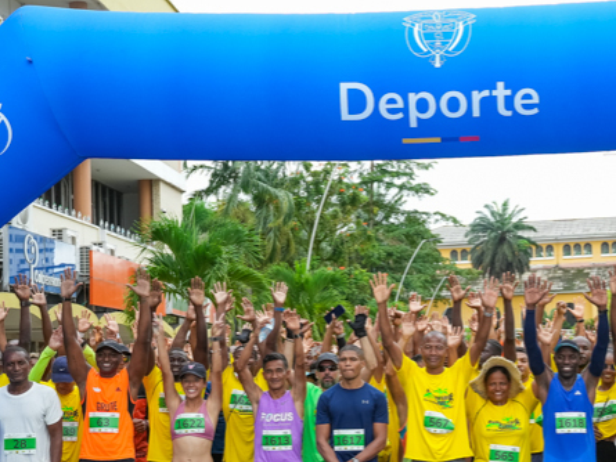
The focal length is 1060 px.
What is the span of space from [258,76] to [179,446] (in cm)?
264

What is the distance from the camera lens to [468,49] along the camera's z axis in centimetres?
693

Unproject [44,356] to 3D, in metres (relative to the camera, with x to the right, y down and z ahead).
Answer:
(-2.27, 1.10, 9.55)

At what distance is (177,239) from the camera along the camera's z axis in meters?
19.4

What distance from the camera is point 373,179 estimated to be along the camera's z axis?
4405 cm

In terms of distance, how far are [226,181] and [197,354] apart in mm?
39014

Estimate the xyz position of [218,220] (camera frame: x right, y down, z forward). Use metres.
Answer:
(-2.14, -0.23, 26.33)

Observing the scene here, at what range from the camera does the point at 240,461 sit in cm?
776

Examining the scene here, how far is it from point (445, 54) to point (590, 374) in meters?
2.48

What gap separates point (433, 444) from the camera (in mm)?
7297

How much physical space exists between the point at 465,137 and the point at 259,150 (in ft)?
4.58

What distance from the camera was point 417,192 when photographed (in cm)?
4607

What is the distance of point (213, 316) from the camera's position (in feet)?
28.0

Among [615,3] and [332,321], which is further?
[332,321]

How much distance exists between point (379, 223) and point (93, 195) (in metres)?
17.0

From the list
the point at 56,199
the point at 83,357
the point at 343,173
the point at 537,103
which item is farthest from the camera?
the point at 343,173

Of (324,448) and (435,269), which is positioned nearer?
(324,448)

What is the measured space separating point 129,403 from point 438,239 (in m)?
42.0

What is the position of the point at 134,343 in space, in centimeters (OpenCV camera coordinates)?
(-129, 85, 816)

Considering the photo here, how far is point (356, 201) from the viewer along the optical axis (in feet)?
134

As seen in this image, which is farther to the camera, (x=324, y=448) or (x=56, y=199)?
(x=56, y=199)

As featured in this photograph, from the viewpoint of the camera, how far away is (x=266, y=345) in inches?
312

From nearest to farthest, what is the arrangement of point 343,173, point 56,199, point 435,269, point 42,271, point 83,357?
point 83,357
point 42,271
point 56,199
point 343,173
point 435,269
